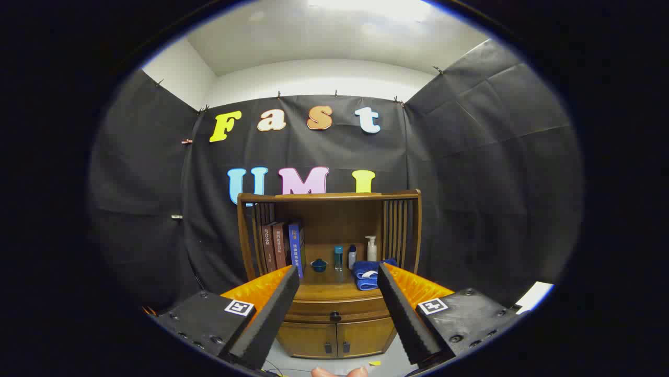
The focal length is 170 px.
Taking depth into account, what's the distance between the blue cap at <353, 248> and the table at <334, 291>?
25.7 centimeters.
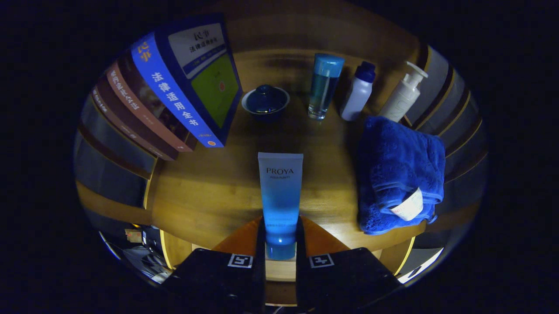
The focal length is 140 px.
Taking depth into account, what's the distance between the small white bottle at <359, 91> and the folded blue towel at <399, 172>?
14.0 centimeters.
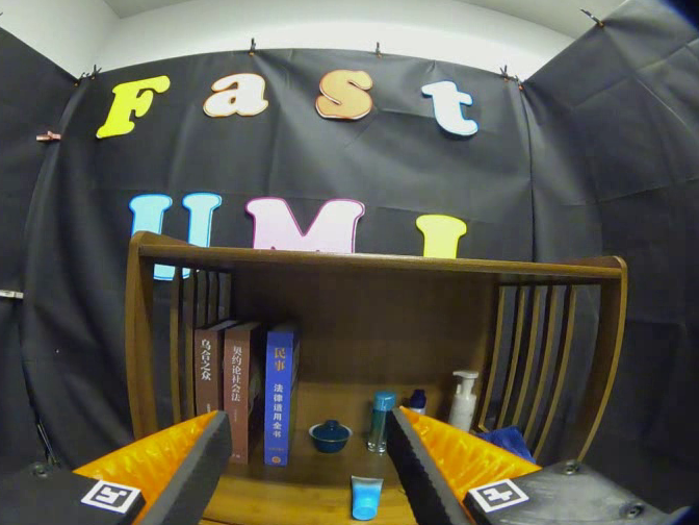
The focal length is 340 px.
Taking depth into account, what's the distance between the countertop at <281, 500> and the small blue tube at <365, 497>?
11.6 centimeters.
